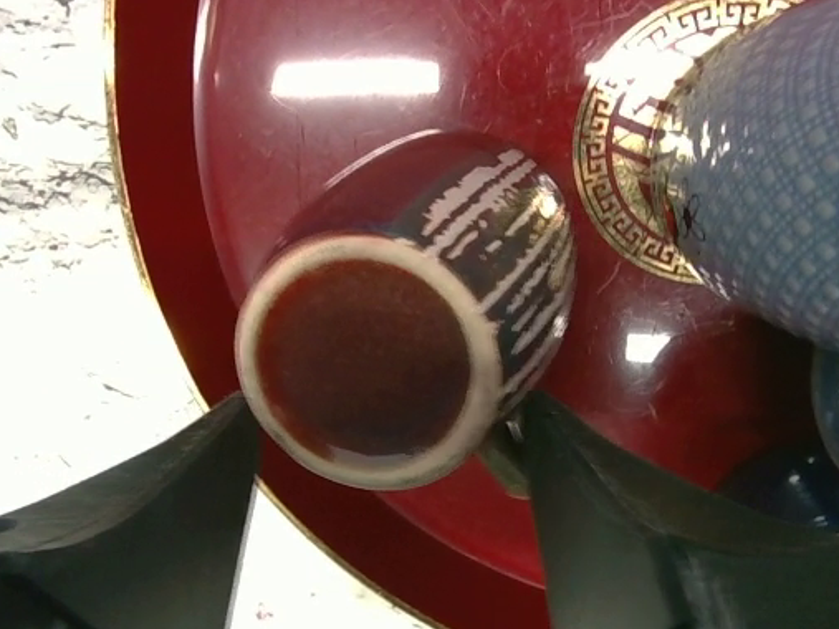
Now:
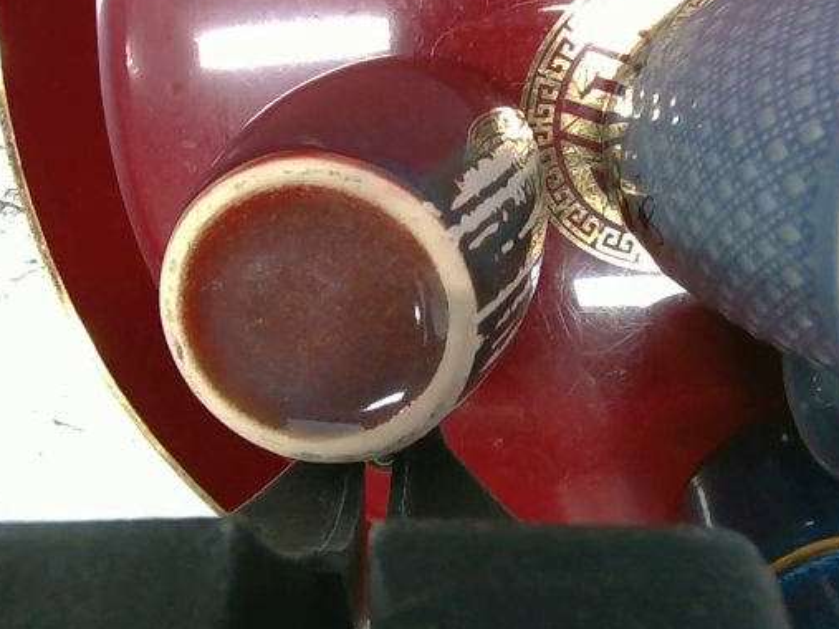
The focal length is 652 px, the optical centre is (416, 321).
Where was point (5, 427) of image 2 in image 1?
[59, 388]
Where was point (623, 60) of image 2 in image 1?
[676, 83]
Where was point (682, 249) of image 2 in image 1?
[723, 240]
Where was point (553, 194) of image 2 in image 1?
[601, 202]
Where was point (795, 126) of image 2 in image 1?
[835, 115]
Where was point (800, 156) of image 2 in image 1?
[838, 139]
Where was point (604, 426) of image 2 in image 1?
[632, 432]
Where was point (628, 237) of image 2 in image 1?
[668, 248]
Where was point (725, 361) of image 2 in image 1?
[754, 377]
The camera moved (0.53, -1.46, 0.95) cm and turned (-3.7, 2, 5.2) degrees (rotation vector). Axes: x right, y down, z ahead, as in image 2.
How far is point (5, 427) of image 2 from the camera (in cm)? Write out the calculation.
Match in image 1: (59, 388)
Lens distortion: small
Corrected for the turn = (59, 388) rotated by (3.7, -2, -5.2) degrees = (37, 380)
Shift in y = 380 - 427 = -47 px
Pixels from centre = 380 - 321 = 59 px
Depth = (focal length × move down - pixels from centre × move ahead) / shift = (652 × (-1.46) - 59 × 0.95) / (-47) = (-951.92 - 56.05) / (-47) = -1007.97 / (-47) = 21.4 cm
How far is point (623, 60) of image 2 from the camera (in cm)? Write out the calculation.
Match in image 1: (676, 83)
Lens distortion: small
Corrected for the turn = (676, 83) rotated by (3.7, -2, -5.2) degrees = (632, 15)
Shift in y = 15 - 60 = -45 px
Pixels from centre = 15 - 321 = -306 px
Depth = (focal length × move down - pixels from centre × move ahead) / shift = (652 × (-1.46) - (-306) × 0.95) / (-45) = (-951.92 - (-290.7)) / (-45) = -661.22 / (-45) = 14.7 cm
